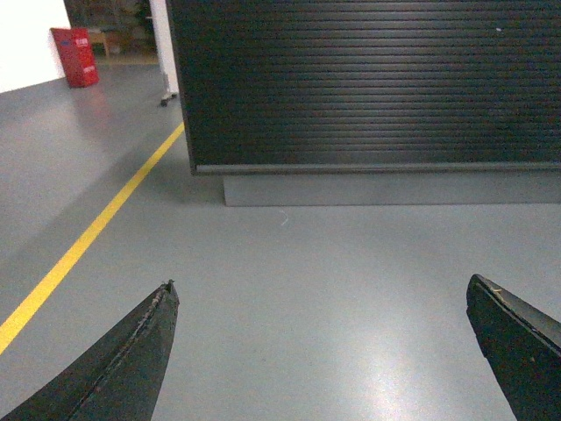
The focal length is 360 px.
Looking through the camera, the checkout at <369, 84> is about 1.052 metres away.
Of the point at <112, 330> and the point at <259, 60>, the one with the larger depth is the point at <259, 60>.
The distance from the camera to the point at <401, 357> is 0.756 metres.
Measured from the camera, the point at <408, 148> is 1.153 metres away.
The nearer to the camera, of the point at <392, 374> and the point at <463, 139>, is the point at <392, 374>.
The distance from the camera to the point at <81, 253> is 1.099 metres.
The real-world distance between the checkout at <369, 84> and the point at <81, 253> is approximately 1.025 metres.
